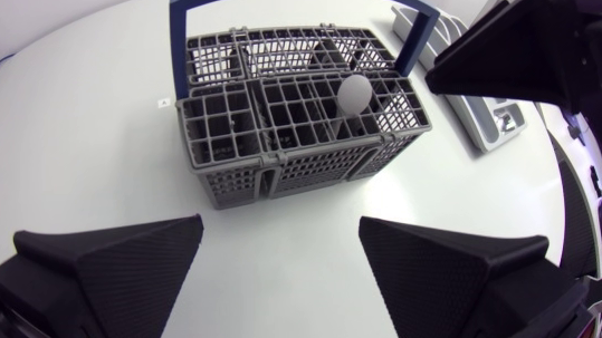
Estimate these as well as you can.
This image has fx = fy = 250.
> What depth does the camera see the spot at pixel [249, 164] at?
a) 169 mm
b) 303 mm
a) 169 mm
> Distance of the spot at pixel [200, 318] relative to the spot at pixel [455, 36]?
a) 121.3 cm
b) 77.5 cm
b) 77.5 cm
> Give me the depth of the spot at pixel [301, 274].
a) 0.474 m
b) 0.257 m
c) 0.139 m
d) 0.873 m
b) 0.257 m
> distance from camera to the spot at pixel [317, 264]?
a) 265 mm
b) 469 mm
a) 265 mm
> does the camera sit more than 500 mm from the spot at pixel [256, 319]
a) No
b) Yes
a) No
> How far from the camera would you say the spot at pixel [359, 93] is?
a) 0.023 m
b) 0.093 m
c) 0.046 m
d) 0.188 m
d) 0.188 m
